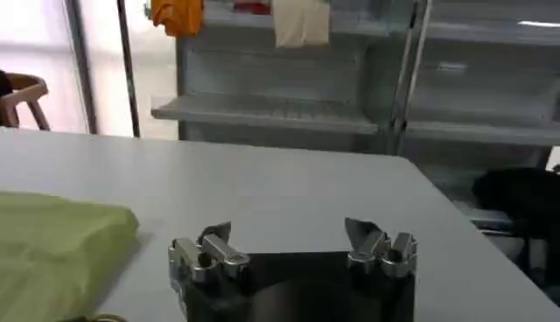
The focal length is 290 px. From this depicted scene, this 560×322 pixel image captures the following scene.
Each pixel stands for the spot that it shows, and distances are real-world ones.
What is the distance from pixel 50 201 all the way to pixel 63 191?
0.053 m

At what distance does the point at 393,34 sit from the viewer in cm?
104.8

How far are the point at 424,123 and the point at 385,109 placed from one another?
0.659ft

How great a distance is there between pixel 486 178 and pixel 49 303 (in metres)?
1.686

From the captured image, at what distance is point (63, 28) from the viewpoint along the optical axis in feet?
5.400

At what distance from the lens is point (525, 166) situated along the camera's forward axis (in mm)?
1515

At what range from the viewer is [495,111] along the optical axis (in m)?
1.442

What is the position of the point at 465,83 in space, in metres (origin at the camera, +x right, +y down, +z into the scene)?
(0.889, -0.404, 1.398)

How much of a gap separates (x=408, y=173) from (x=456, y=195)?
44.82 inches

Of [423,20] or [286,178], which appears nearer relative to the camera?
[286,178]

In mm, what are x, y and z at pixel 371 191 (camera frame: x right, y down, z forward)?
(139, 39, 457)

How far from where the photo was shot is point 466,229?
37.0 cm

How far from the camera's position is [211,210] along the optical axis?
376mm

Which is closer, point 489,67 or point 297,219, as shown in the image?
point 297,219

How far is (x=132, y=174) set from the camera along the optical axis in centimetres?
46.0

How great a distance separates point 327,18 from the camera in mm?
1010
